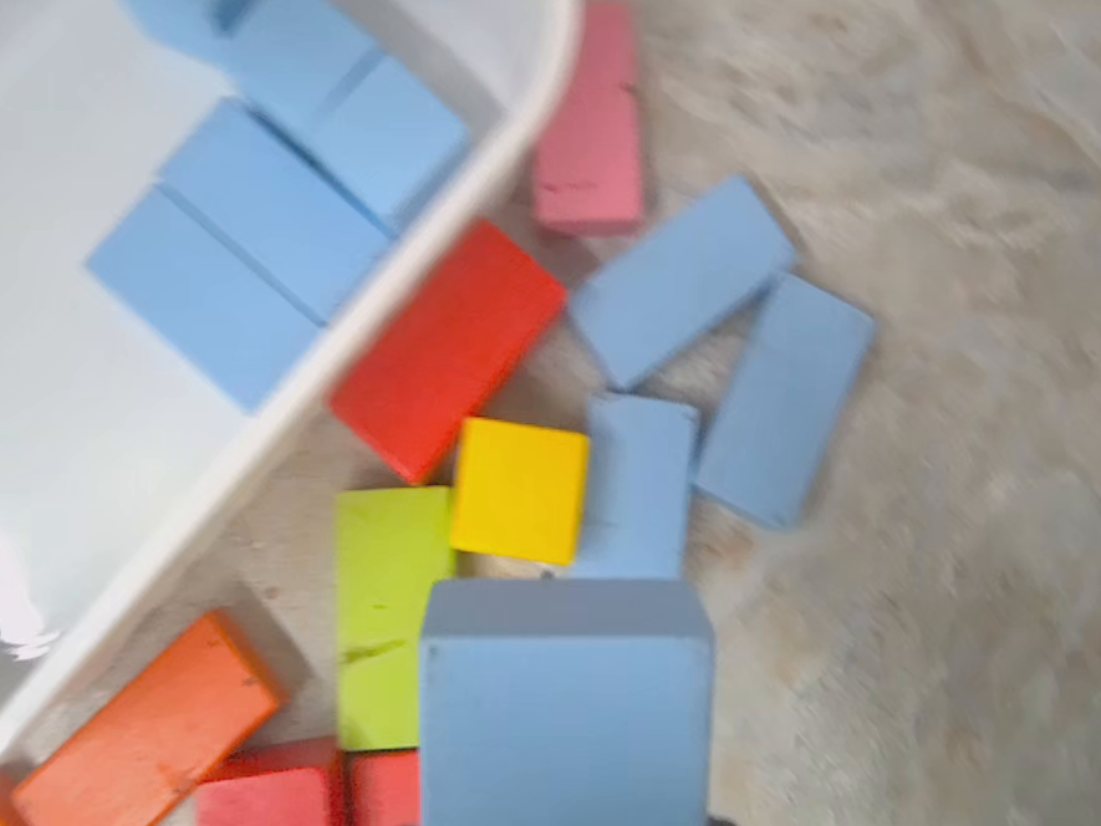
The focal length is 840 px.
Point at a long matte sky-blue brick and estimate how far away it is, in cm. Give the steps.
Position in the image: (717, 254)
Edges: (590, 348), (769, 214)
Apparent span = sqrt((769 - 590)^2 + (348 - 214)^2) = 224 px
True span ≈ 6.2 cm
Depth = focal length * true span / apparent span = 840 * 6.2 / 224 = 23.2 cm
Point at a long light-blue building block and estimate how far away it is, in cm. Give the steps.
Position in the image: (244, 180)
Edges: (238, 251), (312, 168)
Apparent span = sqrt((312 - 238)^2 + (251 - 168)^2) = 111 px
True span ≈ 2.8 cm
Depth = focal length * true span / apparent span = 840 * 2.8 / 111 = 21.2 cm
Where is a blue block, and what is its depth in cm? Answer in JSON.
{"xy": [567, 673], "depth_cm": 8.0}
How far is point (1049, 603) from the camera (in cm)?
23.7
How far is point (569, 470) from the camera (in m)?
0.207
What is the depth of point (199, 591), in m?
0.227
